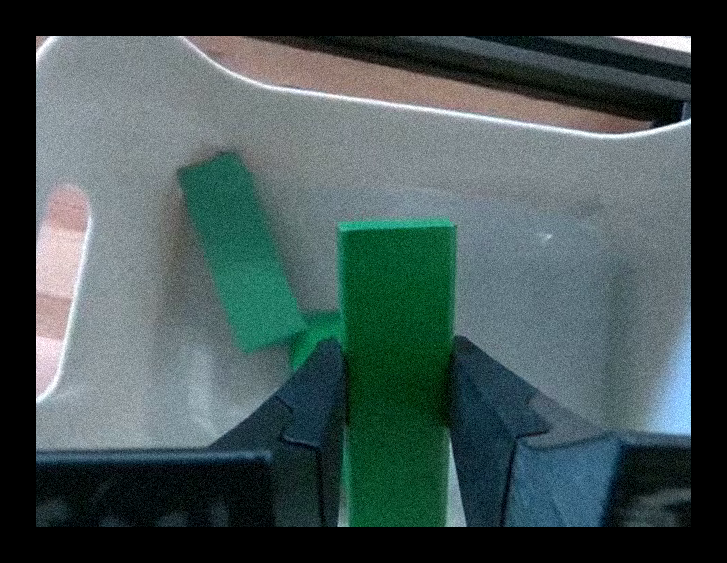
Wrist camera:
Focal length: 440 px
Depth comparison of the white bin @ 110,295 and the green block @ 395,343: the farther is the white bin.
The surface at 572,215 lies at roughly 18.1 centimetres from the camera.
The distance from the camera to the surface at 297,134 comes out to 14.9 centimetres.
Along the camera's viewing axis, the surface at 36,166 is 10.4 centimetres out.
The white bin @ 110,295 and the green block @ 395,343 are 10.2 centimetres apart.
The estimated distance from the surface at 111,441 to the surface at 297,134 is 12.5 centimetres.
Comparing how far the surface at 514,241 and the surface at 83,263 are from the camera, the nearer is the surface at 83,263.
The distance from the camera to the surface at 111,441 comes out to 15.1 centimetres.
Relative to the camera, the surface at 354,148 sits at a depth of 15.4 centimetres.
